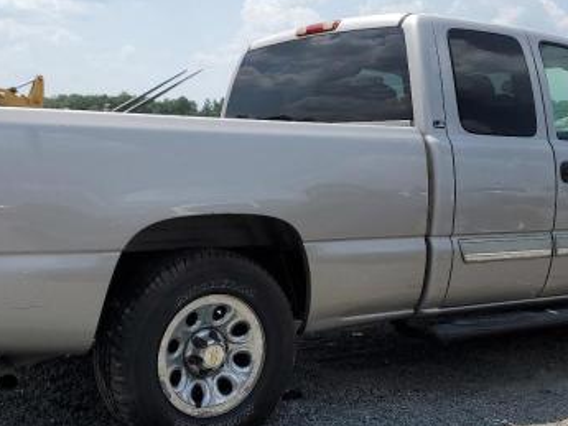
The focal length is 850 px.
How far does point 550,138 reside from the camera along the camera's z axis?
16.1 ft

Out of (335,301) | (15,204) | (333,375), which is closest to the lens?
(15,204)

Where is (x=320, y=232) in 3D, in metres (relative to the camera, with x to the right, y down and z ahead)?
(0.17, 0.09, 3.93)

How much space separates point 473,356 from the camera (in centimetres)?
548

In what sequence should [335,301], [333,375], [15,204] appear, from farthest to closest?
1. [333,375]
2. [335,301]
3. [15,204]

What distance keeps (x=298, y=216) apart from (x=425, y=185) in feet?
2.51

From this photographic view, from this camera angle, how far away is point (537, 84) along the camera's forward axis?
498 cm

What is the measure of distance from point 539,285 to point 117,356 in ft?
8.47

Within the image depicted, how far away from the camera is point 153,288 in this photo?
137 inches

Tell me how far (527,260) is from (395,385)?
100 centimetres

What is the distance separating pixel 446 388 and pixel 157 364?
6.36 ft

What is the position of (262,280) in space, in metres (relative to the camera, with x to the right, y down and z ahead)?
(-0.09, 0.30, 3.75)

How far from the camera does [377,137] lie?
13.5 feet

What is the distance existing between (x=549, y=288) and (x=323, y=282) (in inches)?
65.4

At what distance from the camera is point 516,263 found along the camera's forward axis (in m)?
4.67

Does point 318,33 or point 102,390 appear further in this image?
point 318,33

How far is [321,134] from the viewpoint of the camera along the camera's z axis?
3942 mm

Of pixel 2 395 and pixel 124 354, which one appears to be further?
pixel 2 395

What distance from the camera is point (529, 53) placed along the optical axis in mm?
5020

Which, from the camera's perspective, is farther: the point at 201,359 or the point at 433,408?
the point at 433,408

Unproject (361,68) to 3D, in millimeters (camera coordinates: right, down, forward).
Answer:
(423, -793, 4743)

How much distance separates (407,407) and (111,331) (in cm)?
171

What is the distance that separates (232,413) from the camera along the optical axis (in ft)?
12.2
